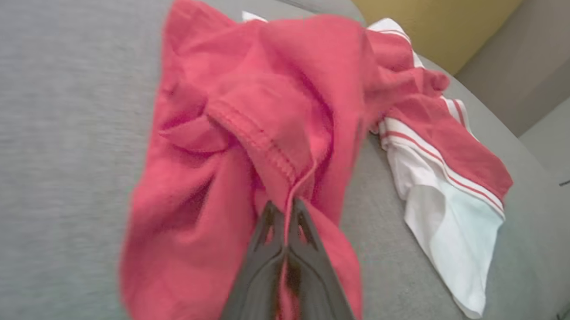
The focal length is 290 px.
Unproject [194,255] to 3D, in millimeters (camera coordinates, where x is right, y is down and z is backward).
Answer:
(-37, 40, -116)

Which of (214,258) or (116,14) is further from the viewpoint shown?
(116,14)

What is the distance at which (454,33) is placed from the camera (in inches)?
29.57

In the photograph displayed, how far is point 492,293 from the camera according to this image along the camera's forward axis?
0.207 metres

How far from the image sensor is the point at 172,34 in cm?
19.7

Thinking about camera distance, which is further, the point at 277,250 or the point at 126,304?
the point at 126,304

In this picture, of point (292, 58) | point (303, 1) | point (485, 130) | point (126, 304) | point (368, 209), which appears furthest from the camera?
point (303, 1)

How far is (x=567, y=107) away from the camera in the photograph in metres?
0.861

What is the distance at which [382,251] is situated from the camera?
175 mm

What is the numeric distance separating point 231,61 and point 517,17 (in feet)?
3.031

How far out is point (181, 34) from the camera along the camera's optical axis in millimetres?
203

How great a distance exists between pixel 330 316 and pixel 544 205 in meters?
0.440

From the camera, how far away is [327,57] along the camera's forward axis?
15.6 cm

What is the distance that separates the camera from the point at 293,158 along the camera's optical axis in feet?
0.350

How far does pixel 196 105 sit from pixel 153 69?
2.20 inches

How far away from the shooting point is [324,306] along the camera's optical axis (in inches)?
2.45

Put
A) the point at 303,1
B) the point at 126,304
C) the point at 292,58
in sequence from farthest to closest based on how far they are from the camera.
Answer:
the point at 303,1, the point at 292,58, the point at 126,304

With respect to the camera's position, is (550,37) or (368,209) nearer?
(368,209)

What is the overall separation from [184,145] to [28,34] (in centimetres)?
11.5

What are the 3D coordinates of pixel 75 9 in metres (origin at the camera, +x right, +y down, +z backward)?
(-0.136, -0.098, -0.188)

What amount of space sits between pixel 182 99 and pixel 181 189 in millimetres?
51

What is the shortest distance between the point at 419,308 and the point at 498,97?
2.864 ft

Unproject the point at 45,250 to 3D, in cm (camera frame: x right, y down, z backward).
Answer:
(-8.8, 3.3, -10.0)
